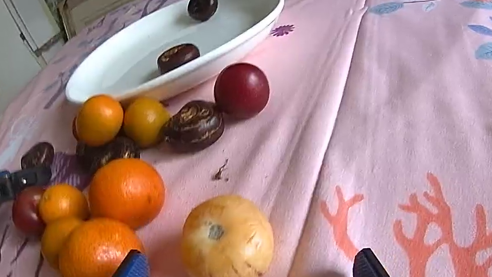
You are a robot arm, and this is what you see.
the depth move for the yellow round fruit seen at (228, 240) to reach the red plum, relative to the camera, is farther
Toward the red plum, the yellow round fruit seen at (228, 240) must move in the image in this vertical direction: up.
